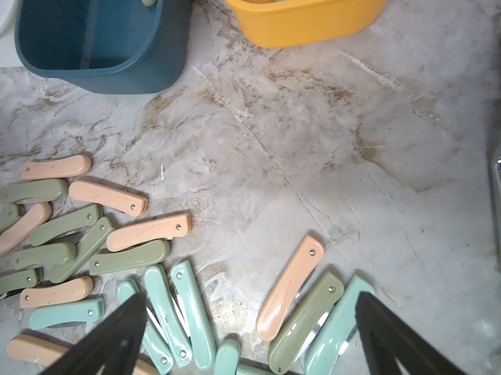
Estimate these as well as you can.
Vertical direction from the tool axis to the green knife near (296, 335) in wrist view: down
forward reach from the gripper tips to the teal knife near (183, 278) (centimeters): 9.2
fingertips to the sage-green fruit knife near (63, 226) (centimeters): 26.9
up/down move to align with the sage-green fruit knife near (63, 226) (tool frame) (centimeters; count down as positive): 6.8
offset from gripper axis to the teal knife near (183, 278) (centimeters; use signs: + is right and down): -7.1, 9.2
